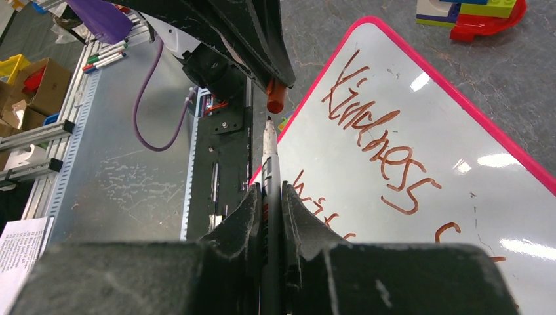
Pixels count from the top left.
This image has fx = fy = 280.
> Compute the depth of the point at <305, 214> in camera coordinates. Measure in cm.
Looks like 9.8 centimetres.
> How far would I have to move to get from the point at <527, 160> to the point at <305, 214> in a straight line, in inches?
~6.4 inches
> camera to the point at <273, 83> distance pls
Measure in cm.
Somewhere near 18.2 centimetres.
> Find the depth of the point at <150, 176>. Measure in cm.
Maybe 56.8 centimetres.
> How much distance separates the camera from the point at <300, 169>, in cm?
About 34.3 centimetres.
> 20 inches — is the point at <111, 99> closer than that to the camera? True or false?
False
